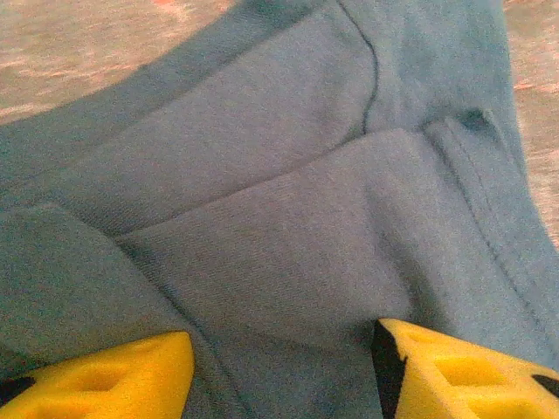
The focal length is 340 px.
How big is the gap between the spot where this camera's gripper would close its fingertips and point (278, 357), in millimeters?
8

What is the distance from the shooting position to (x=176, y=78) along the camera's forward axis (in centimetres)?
10.0

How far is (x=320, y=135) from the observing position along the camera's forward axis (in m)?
0.11

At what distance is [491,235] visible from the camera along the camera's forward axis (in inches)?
4.77

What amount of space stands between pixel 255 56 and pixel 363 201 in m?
0.06

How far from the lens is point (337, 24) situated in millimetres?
114

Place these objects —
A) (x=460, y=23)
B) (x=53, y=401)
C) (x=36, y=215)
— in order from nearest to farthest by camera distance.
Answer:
(x=53, y=401)
(x=36, y=215)
(x=460, y=23)

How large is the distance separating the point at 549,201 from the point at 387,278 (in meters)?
0.09

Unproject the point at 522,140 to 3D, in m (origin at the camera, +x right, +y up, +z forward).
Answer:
(0.101, 0.029, 0.138)

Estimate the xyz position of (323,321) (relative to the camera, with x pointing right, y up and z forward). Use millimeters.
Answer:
(14, -32, 98)

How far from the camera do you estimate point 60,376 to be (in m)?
0.07

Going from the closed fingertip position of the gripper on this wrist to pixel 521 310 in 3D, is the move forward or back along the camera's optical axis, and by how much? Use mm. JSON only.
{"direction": "forward", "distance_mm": 26}

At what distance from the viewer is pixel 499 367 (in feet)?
0.21

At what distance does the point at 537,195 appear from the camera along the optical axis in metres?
0.14

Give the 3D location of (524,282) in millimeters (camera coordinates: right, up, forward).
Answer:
(90, -26, 122)

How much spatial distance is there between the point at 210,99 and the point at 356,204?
54mm

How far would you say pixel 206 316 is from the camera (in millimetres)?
93

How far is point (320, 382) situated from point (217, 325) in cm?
3.5

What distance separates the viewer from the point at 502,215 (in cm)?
12.4

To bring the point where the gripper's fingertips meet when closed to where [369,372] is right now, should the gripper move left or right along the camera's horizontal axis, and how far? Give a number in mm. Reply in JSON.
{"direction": "right", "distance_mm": 27}

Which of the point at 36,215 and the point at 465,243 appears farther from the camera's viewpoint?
the point at 465,243

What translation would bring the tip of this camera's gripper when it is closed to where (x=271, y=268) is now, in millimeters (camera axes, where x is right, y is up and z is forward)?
(-2, 19, 2)

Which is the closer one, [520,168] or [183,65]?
[183,65]

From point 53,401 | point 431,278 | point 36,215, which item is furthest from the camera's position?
point 431,278

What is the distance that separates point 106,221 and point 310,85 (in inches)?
2.85

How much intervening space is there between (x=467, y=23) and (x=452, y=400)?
13.7 centimetres
